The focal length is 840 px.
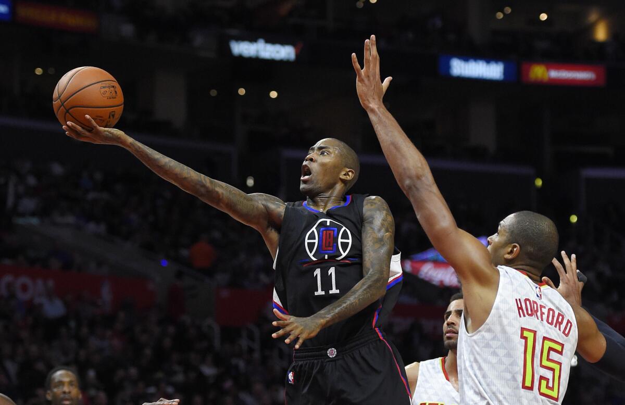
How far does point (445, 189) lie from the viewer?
28.9 meters

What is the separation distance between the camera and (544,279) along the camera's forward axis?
12.5 ft

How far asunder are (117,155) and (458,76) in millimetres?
11278

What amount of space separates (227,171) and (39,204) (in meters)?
8.49

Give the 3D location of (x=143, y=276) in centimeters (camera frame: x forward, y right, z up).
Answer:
(1748, -353, -155)

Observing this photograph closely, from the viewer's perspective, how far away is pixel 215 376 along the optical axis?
1373 cm

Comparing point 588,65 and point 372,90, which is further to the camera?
point 588,65

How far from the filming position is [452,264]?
3457 millimetres

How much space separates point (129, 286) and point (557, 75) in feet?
58.8

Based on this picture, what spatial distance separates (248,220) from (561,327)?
5.57 feet

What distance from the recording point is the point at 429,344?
17.2 m

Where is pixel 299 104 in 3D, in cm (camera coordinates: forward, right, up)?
(3130, -48, 367)

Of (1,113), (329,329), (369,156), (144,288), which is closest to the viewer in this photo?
(329,329)

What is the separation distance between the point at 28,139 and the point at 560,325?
21.6 meters

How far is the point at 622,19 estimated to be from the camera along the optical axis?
107 feet

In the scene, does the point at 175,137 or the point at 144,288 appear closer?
the point at 144,288

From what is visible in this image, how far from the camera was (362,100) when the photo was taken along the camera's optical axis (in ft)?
12.5

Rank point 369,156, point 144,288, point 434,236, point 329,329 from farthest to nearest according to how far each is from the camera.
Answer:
point 369,156
point 144,288
point 329,329
point 434,236

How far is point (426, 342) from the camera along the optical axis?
56.4ft

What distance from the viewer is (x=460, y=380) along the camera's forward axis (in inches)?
141

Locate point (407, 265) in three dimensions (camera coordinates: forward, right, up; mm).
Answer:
(19875, 2258, -1491)

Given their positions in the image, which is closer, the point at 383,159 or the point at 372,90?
the point at 372,90

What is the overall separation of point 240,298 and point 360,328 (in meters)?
13.0
